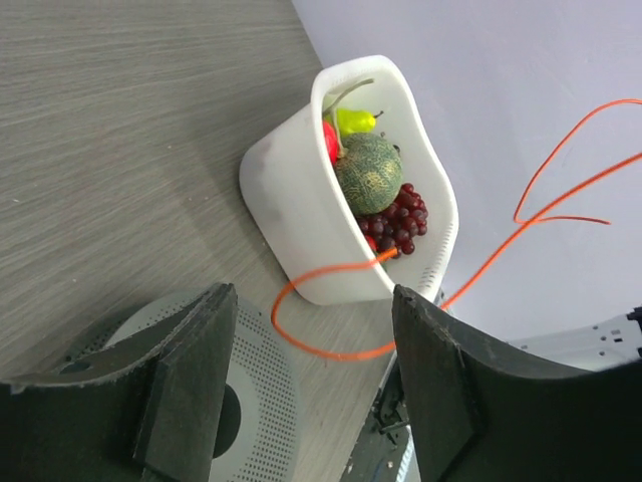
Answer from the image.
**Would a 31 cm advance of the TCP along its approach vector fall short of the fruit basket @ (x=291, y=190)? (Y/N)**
N

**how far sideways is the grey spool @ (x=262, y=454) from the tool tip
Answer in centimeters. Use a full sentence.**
The left/right gap between the gripper fingers and the grey spool @ (x=262, y=454) measures 4.6 cm to the left.

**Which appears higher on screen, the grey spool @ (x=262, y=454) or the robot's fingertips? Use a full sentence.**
In the image, the robot's fingertips appear higher than the grey spool @ (x=262, y=454).

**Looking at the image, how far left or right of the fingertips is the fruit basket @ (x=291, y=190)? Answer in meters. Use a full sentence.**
Taken left-right from the claw, the fruit basket @ (x=291, y=190) is located 0.027 m to the left.

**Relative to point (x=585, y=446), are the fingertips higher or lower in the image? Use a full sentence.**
The fingertips are higher in the image.

